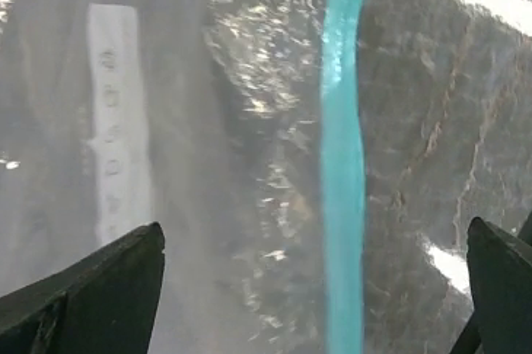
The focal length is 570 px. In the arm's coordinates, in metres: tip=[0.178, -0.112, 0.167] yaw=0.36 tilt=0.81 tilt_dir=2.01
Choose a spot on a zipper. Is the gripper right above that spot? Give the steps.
Zipper: pixel (343, 147)
Going straight down, the gripper lands at: (342, 179)
Error right in the picture ~ 0.000 m
Error up in the picture ~ 0.017 m
Picture right, in the arm's axes = (cos(yaw), sin(yaw)) = (cos(0.36), sin(0.36)) = (0.936, 0.352)
Picture up, in the arm's axes = (-sin(yaw), cos(yaw)) = (-0.352, 0.936)
Move = error right * picture right + error up * picture up = 0.000 * (0.936, 0.352) + 0.017 * (-0.352, 0.936) = (-0.006, 0.016) m
Target = tip + move = (0.178, -0.112) + (-0.006, 0.016) = (0.172, -0.096) m
Length of the move = sqrt((-0.006)**2 + 0.016**2) = 0.017 m
Lined up (within 0.02 m)? 0.017 < 0.02, so yes
